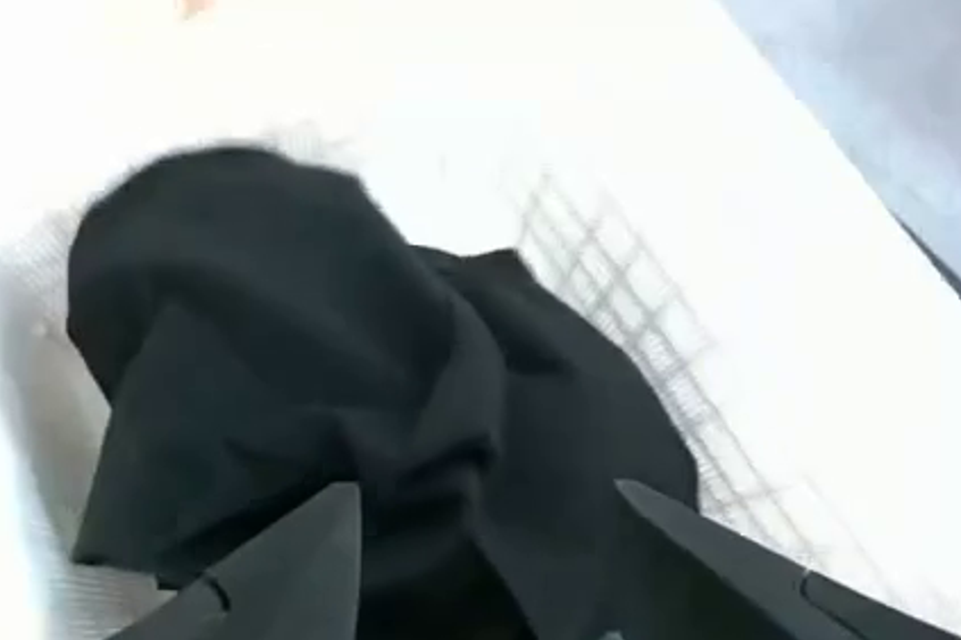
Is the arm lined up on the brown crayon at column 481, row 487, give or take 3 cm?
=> Not found
For the black cloth at column 319, row 380, what's the left/right correction for the gripper?
=> Left: 4.2 cm
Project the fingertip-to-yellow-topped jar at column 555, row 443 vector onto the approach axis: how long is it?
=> No yellow-topped jar in this image
